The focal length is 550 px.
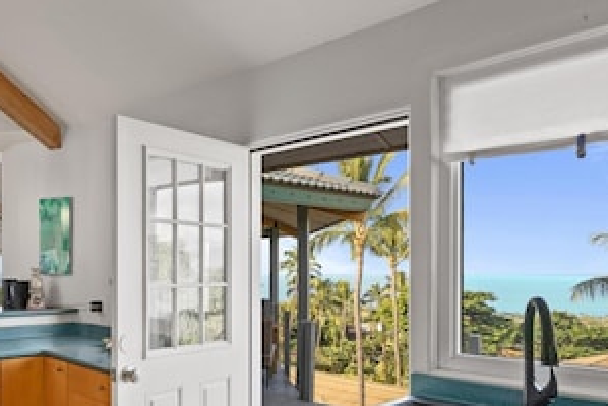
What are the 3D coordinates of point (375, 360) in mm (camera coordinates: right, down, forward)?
(890, 2130, 7584)

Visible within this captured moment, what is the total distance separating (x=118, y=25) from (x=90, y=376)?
1803 millimetres

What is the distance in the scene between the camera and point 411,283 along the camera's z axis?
7.66ft

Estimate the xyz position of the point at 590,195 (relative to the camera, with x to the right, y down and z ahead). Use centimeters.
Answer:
(92, 0, 217)

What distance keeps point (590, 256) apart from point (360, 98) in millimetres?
1033

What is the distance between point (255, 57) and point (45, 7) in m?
1.16

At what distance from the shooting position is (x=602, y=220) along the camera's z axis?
2.14 meters

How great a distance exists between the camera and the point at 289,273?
801cm

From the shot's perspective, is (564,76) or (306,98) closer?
(564,76)

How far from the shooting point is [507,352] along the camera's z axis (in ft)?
7.24

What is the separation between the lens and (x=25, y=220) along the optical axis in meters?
4.08

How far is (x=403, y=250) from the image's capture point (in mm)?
7130

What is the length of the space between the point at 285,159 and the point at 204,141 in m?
1.45

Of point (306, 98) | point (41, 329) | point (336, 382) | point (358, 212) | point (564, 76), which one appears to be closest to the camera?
point (564, 76)

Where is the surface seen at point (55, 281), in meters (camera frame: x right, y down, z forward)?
(-1.85, 0.57, 3.77)

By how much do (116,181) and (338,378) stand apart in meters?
6.10

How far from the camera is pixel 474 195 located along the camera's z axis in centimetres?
234

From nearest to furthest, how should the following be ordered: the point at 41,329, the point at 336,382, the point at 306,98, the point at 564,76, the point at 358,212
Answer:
the point at 564,76 → the point at 306,98 → the point at 41,329 → the point at 358,212 → the point at 336,382

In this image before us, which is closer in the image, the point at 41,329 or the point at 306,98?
the point at 306,98

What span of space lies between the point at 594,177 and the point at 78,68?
2.63 meters

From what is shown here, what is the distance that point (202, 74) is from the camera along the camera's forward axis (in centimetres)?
301

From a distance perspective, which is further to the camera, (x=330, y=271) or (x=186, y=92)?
(x=330, y=271)

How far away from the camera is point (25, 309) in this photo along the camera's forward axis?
3.55 meters
